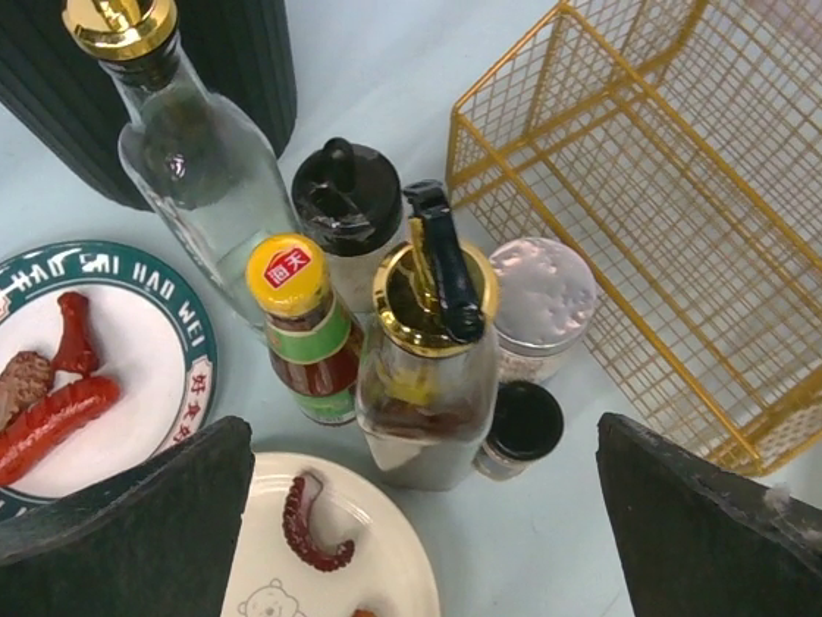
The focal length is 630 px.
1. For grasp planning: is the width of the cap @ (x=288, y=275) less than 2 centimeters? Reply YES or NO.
NO
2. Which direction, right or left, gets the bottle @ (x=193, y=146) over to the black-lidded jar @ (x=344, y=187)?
right
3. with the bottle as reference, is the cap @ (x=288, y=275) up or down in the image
down
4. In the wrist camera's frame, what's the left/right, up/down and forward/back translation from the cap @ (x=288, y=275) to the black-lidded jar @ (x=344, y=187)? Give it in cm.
1.0 centimeters right; 6.1 centimeters up; 9.8 centimeters forward
